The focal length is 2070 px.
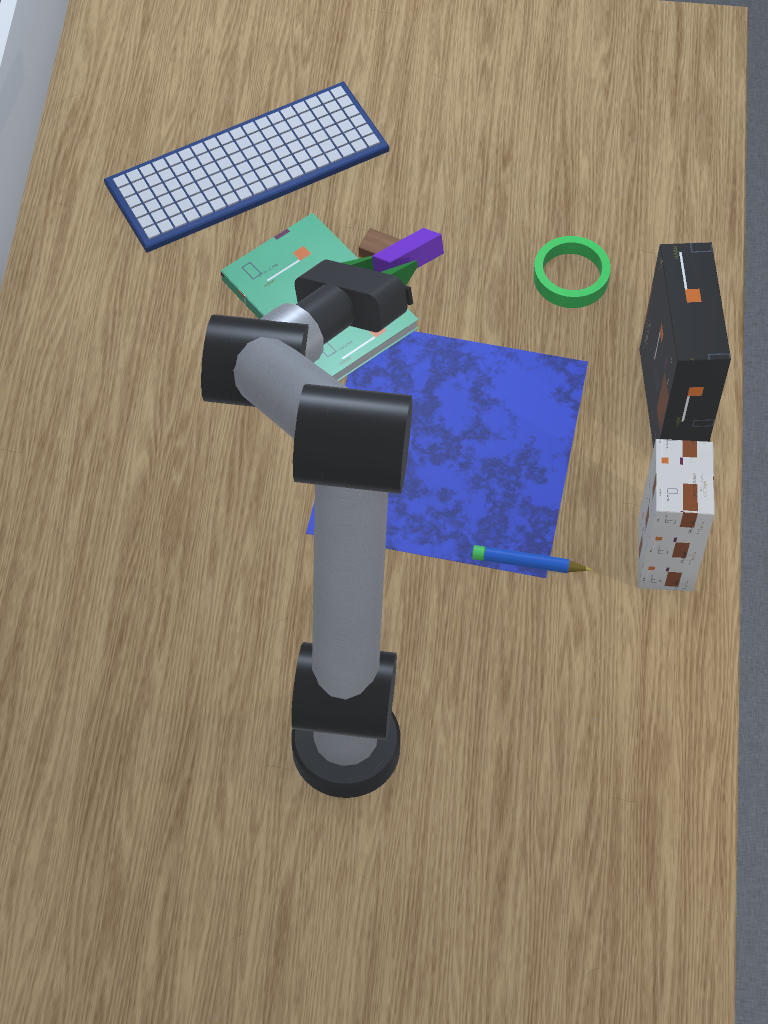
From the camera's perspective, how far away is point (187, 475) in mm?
2518

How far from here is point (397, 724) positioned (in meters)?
2.32

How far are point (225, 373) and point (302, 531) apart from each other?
377mm

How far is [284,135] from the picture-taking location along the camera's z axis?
276.5 cm

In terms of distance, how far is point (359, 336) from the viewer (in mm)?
2598

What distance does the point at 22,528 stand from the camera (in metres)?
2.48

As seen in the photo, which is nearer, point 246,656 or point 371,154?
point 246,656

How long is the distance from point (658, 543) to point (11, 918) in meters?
0.83

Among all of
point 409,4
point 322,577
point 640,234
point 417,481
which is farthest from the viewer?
point 409,4

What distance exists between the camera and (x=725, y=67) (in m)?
2.85

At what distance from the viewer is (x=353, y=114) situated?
278.4 centimetres

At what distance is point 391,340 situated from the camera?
2.61m

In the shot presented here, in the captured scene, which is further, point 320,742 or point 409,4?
point 409,4

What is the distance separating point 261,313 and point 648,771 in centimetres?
76.2

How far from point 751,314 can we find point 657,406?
110.6 centimetres

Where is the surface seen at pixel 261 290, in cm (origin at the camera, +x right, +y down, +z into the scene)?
(-15.6, -28.1, 263.3)

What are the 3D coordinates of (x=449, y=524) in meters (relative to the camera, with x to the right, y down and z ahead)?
(0.078, 0.015, 2.484)
